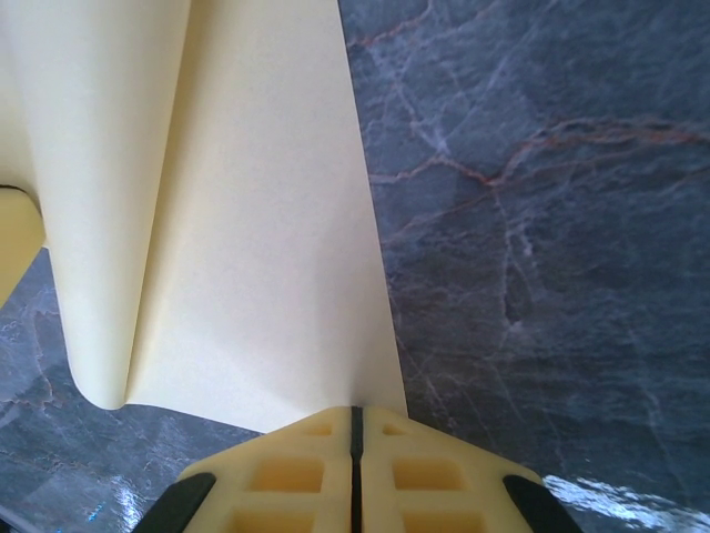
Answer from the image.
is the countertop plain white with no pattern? no, it's dark blue-grey with reddish and pale veins running through it.
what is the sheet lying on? it's lying on a dark, veined surface that looks like marble.
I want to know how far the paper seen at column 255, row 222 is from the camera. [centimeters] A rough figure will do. Looks like 8 centimetres.
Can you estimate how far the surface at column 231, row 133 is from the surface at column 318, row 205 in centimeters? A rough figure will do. It comes to 2 centimetres.
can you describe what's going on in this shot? a pale cream sheet with one side curled over lies on a dark, marble-look surface. the yellow jaws of a gripper are at the bottom, closed together near the sheet's corner, and part of another yellow thing shows at the left edge.
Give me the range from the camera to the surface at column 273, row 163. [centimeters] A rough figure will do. Roughly 8 centimetres.
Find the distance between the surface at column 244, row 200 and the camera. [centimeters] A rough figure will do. That's 8 centimetres.
